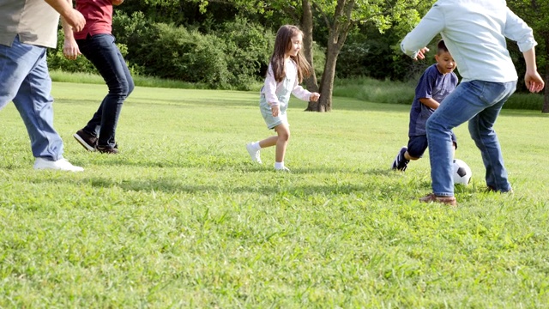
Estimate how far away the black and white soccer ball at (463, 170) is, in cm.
669.9
